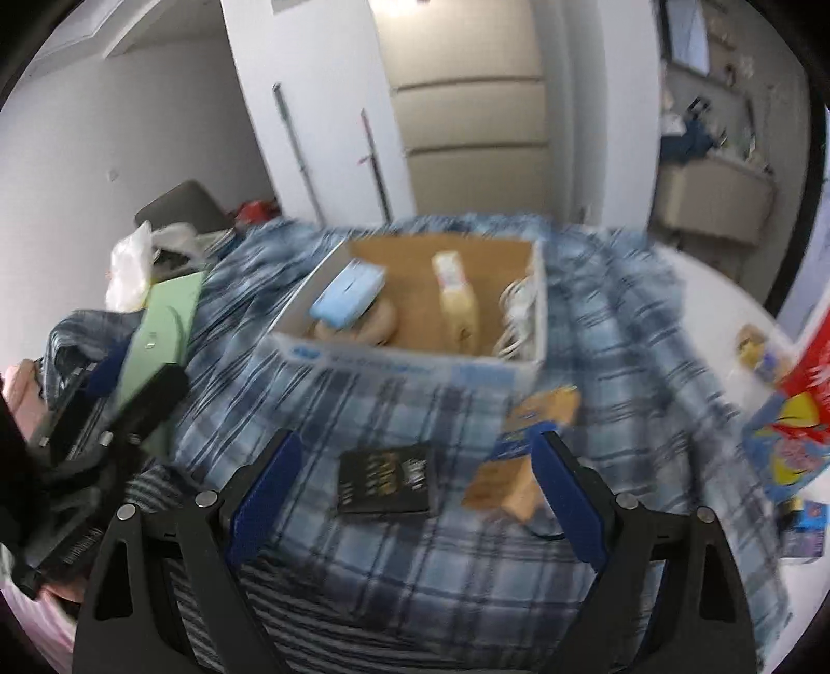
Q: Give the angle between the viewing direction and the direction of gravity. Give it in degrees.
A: 46
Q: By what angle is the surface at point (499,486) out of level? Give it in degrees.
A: 57
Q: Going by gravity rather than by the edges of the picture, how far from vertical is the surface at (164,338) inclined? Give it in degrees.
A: 59
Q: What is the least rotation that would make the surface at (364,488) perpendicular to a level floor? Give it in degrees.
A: 88
